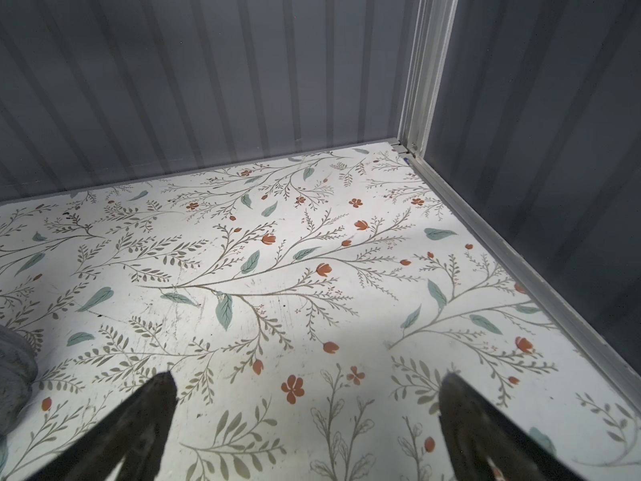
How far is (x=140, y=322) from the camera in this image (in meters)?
0.232

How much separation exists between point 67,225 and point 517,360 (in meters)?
0.494

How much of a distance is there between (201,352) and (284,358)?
6.7cm

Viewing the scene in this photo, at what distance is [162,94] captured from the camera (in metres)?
0.368

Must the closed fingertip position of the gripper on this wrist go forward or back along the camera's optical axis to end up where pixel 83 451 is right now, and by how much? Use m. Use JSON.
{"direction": "back", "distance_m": 0.037}

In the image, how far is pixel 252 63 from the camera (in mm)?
371

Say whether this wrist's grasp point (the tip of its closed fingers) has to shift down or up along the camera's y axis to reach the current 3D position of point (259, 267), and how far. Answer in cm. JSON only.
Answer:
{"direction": "up", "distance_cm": 2.3}

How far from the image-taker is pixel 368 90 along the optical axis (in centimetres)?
43.4

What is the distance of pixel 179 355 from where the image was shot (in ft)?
0.695

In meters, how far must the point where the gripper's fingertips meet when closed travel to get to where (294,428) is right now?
0.106

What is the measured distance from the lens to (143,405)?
2.91 inches

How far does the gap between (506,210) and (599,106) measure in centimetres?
12.8

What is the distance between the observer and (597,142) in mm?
235

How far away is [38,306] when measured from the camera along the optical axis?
24.6 cm

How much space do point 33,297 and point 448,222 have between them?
436 mm

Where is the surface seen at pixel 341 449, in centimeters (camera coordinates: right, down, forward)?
(1.2, 12.0, 17.0)

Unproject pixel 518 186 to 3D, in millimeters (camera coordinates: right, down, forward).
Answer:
(222, -58, 315)

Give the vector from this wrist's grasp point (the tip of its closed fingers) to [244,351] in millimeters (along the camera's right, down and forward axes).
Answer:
(-54, 34, 118)

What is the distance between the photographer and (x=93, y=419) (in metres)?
0.182

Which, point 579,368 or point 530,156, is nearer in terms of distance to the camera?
point 579,368

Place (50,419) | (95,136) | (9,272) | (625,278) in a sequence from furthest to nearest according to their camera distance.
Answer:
(95,136), (9,272), (625,278), (50,419)

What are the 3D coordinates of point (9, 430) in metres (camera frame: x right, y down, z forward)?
(-0.218, 0.125, 0.179)

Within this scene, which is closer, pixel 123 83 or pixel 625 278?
pixel 625 278

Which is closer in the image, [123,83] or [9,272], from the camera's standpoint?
[9,272]

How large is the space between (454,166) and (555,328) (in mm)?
258

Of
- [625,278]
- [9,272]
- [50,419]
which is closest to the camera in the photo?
[50,419]

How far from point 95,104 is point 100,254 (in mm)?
215
